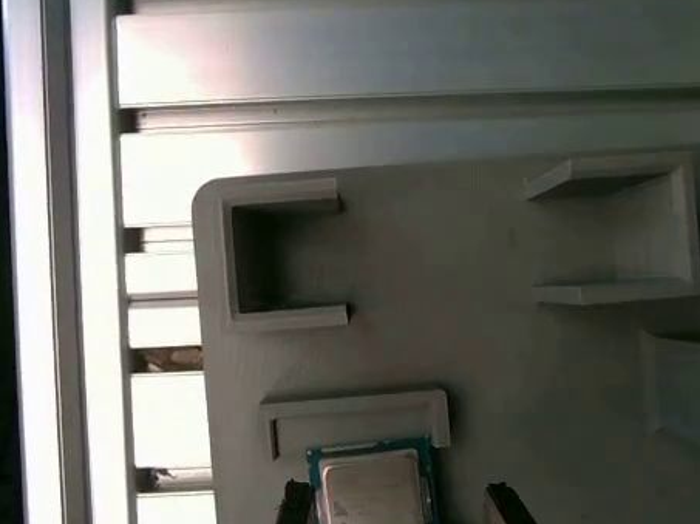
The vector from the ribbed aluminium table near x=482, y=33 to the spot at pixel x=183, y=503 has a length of 18.6 centimetres.
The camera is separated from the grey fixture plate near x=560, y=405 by 19.5 centimetres.
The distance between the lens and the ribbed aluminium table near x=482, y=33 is 20.6 centimetres.
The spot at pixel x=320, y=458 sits 18.4 centimetres from the camera.
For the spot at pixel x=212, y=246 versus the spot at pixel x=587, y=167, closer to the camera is the spot at pixel x=587, y=167.
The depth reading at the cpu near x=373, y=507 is 18.1 centimetres.
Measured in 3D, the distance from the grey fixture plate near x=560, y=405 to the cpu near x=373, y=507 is 6.8 centimetres.
